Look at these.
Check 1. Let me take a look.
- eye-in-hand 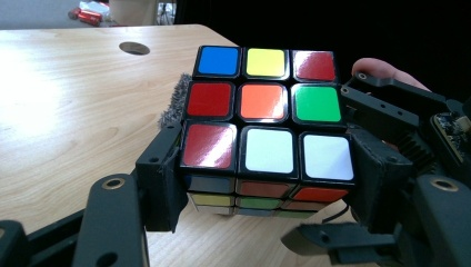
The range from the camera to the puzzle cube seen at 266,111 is 0.090 metres.
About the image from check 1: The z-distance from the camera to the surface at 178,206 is 0.086 metres.
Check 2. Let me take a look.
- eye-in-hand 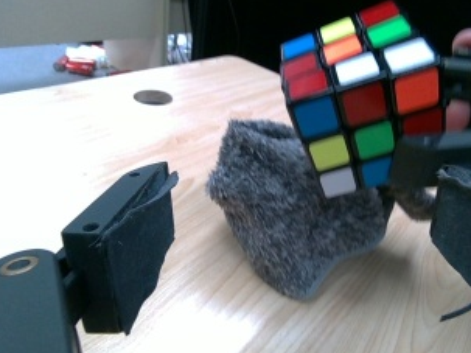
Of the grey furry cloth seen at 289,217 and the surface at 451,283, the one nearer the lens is the grey furry cloth seen at 289,217.
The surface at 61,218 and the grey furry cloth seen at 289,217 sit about 0.171 metres from each other.
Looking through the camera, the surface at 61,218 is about 0.262 metres away.
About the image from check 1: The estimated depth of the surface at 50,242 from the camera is 0.062 metres.
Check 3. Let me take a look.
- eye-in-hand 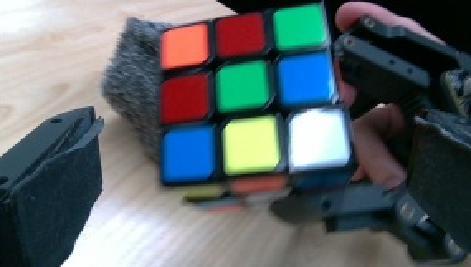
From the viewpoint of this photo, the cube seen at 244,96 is 0.111 metres away.
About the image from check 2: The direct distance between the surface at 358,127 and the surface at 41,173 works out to 0.272 metres.
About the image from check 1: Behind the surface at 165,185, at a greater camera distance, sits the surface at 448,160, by 0.051 metres.
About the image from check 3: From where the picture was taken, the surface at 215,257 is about 0.222 metres away.
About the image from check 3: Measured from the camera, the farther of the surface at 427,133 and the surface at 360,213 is the surface at 360,213.
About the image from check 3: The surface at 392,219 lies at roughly 0.143 metres from the camera.
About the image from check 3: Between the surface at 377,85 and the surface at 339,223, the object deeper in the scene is the surface at 377,85.
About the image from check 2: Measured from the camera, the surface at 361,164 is 0.144 metres away.
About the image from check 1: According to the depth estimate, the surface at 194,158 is 0.082 metres from the camera.
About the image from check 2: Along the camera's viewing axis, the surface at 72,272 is 0.072 metres out.
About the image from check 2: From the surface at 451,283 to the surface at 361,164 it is 0.186 metres.
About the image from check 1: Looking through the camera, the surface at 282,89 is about 0.094 metres away.
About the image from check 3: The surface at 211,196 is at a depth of 0.122 metres.
